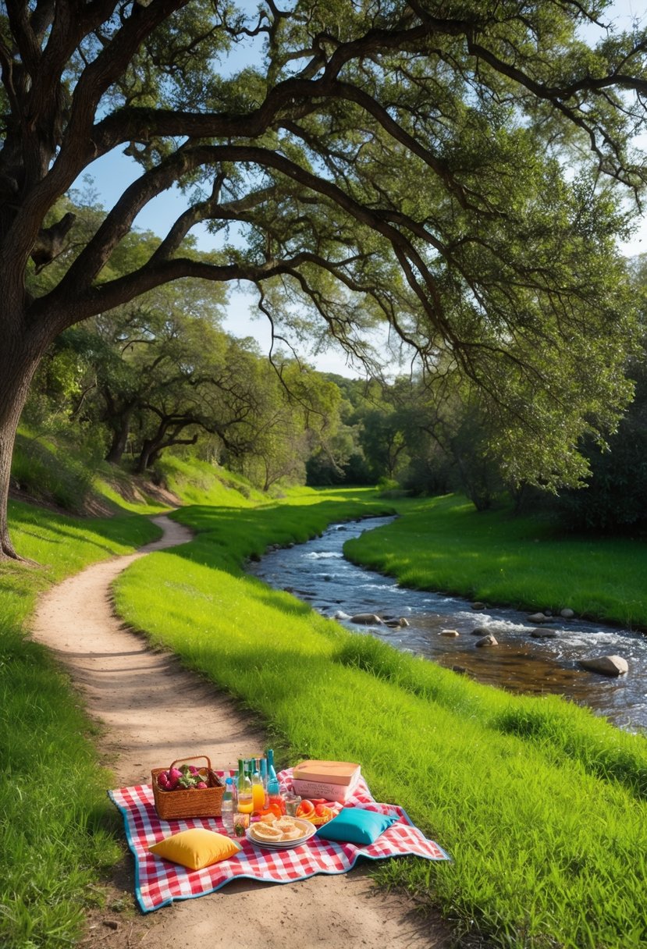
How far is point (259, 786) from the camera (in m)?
4.672
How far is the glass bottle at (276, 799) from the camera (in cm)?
469.1
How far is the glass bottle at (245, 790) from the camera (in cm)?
468.0
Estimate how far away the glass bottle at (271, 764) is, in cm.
491.8
